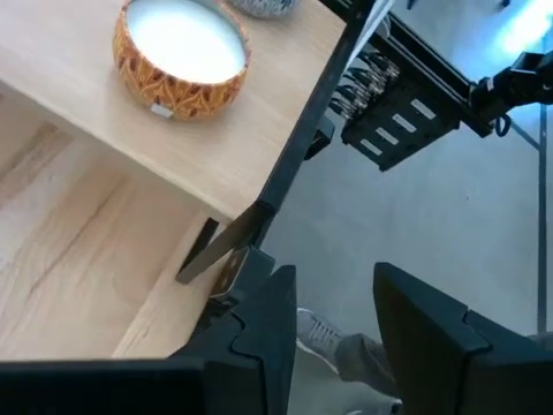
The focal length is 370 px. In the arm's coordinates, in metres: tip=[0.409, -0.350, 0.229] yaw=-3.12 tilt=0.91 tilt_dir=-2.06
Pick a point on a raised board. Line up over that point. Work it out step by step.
Raised board: pixel (99, 110)
Spot straight below the gripper: (154, 337)
Gap right in the image ≈ -0.071 m
Gap up in the image ≈ 0.091 m
Image right, in the arm's axes = (cos(yaw), sin(yaw)) = (cos(-3.12), sin(-3.12)) = (-1.000, -0.022)
Image up, in the arm's axes = (-sin(yaw), cos(yaw)) = (0.022, -1.000)
Move = gap right * image right + gap up * image up = -0.071 * (-1.000, -0.022) + 0.091 * (0.022, -1.000) = (0.073, -0.089) m
Goal = tip + move = (0.409, -0.350) + (0.073, -0.089) = (0.482, -0.439) m
Distance to move = sqrt(0.073^2 + (-0.089)^2) = 0.115 m
Lined up to begin with (within 0.02 m)? 0.115 >= 0.02, so no
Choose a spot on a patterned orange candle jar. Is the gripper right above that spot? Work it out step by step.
Patterned orange candle jar: pixel (182, 57)
Spot straight below the gripper: (154, 337)
Gap right in the image ≈ -0.043 m (measured in the arm's xy plane; from this camera angle, the point appears right of the landing spot)
Gap up in the image ≈ 0.109 m
Image right, in the arm's axes = (cos(yaw), sin(yaw)) = (cos(-3.12), sin(-3.12)) = (-1.000, -0.022)
Image up, in the arm's axes = (-sin(yaw), cos(yaw)) = (0.022, -1.000)
Move = gap right * image right + gap up * image up = -0.043 * (-1.000, -0.022) + 0.109 * (0.022, -1.000) = (0.045, -0.108) m
Goal = tip + move = (0.409, -0.350) + (0.045, -0.108) = (0.454, -0.458) m
Distance to move = sqrt(0.045^2 + (-0.108)^2) = 0.117 m
Lined up (within 0.02 m)? 0.117 >= 0.02, so no
